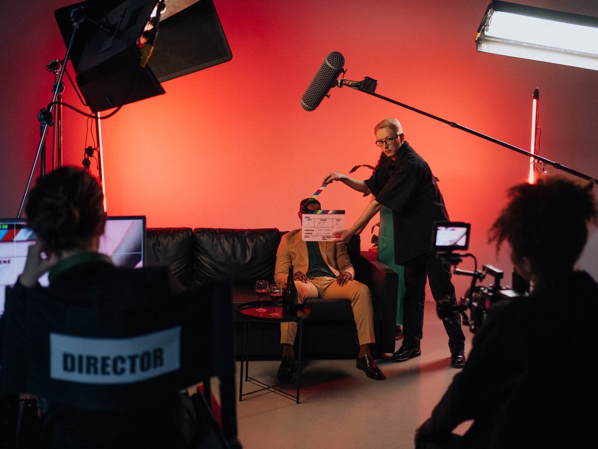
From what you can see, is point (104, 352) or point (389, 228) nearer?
point (104, 352)

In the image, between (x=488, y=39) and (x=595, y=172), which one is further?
(x=595, y=172)

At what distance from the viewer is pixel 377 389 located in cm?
296

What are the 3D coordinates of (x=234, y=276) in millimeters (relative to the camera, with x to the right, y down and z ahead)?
(-483, 385, 3846)

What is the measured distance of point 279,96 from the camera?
4594 mm

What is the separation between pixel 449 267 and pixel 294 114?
2.02 meters

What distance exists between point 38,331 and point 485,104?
4.58 meters

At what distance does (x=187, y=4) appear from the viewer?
2.35 metres

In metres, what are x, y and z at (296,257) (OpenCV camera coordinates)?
(-0.02, 0.24, 3.67)

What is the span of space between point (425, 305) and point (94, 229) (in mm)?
4032

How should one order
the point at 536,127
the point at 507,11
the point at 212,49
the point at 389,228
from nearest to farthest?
the point at 212,49 → the point at 507,11 → the point at 389,228 → the point at 536,127

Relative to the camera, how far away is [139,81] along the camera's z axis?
6.06ft

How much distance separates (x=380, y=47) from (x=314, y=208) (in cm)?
190

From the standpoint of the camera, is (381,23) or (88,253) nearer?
(88,253)

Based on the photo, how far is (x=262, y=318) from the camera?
271cm

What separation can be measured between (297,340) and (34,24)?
323 cm

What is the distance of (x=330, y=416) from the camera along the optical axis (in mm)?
2622

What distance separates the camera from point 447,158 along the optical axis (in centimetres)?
482

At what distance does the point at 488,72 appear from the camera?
4782 millimetres

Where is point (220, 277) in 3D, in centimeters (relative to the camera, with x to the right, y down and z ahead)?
(-58, 39, 381)

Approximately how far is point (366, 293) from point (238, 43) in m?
2.54

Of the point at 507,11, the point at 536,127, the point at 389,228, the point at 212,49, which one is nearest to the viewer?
the point at 212,49

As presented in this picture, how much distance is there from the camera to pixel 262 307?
2958mm
